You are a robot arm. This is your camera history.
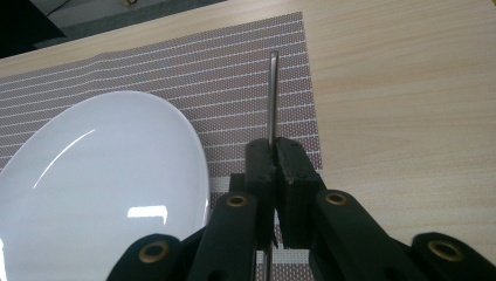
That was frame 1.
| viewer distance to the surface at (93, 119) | 0.22 m |
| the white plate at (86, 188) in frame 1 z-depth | 0.20 m |
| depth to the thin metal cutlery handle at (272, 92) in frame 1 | 0.10 m |
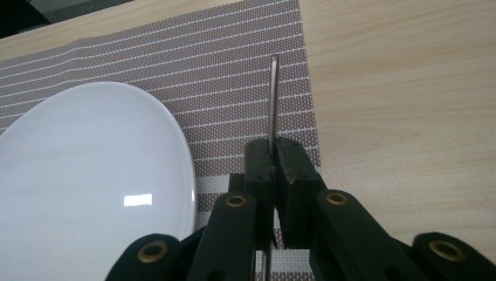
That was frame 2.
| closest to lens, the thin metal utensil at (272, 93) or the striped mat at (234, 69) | the thin metal utensil |
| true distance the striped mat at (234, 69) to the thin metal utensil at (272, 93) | 0.11 m |
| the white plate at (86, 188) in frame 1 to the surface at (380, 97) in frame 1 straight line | 0.23 m |
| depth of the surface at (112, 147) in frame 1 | 0.21 m |
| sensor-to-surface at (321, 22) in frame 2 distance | 0.19 m |
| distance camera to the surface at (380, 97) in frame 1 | 0.18 m |
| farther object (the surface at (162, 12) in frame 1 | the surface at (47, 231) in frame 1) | the surface at (162, 12) in frame 1 |
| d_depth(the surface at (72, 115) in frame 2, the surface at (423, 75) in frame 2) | 0.05 m |
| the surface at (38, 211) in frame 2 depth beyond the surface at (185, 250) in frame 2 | 0.13 m |
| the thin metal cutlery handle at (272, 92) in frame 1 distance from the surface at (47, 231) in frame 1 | 0.21 m |
